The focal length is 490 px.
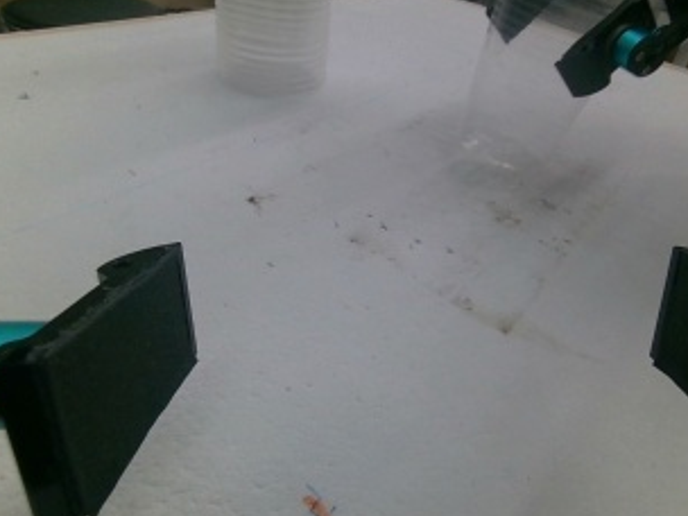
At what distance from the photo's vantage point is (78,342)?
2.52 inches

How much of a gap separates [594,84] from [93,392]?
211mm

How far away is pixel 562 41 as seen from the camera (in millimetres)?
219

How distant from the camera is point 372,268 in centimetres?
19.4

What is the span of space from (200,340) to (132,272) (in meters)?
0.081

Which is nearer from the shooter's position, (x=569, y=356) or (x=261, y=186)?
(x=569, y=356)

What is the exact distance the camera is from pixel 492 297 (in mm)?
187

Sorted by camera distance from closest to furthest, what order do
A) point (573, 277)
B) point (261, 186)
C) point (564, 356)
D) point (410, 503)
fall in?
point (410, 503)
point (564, 356)
point (573, 277)
point (261, 186)

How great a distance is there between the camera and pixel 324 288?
0.183 meters

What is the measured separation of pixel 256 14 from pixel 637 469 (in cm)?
28.0

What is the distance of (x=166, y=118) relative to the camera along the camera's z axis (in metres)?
0.274

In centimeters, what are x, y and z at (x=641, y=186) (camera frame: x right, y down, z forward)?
(17.4, -4.2, 27.4)

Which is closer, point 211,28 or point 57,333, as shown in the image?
point 57,333

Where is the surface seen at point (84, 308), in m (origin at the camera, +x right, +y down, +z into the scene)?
(-0.036, 0.007, 0.071)

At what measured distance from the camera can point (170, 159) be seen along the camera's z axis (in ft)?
0.792

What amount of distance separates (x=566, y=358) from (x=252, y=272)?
11.8 cm

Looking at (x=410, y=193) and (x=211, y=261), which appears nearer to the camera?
(x=211, y=261)

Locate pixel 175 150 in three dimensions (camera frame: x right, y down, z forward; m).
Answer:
(-0.083, -0.053, 0.248)

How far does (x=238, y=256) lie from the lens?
192 millimetres

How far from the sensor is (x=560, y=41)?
21.9 cm

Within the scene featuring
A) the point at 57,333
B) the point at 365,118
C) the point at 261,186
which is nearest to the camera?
the point at 57,333

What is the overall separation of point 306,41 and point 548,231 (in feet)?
0.606
